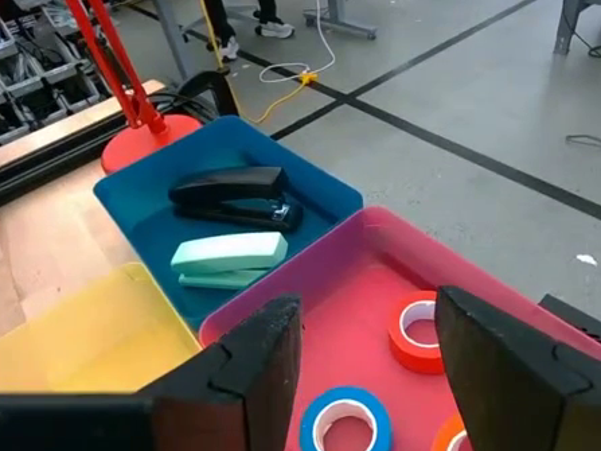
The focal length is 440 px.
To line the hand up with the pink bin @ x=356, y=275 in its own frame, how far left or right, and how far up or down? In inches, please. Move the gripper 0.7 inches right and 5.0 inches down.
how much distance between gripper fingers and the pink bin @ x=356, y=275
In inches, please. I'd put it at 11.8 inches.
